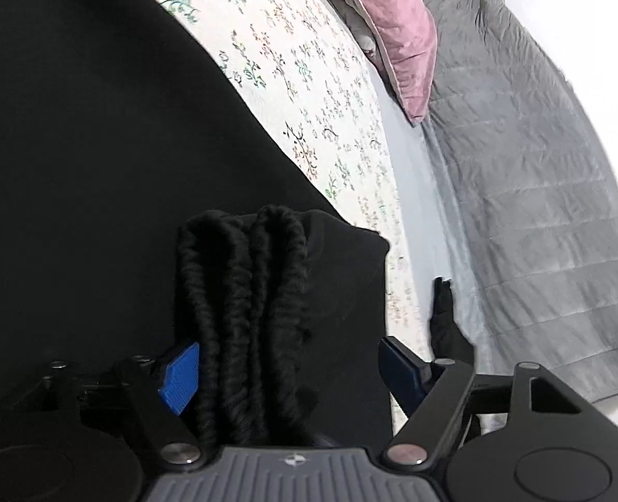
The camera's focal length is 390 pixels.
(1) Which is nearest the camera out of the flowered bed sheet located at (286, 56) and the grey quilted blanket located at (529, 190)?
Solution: the flowered bed sheet
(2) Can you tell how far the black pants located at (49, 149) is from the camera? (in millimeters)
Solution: 106 millimeters
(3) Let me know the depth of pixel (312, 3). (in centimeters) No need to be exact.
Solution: 54 centimeters
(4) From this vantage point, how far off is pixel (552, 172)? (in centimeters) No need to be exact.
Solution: 104 centimeters
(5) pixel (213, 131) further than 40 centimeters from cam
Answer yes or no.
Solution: no
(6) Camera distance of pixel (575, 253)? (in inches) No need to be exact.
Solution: 37 inches
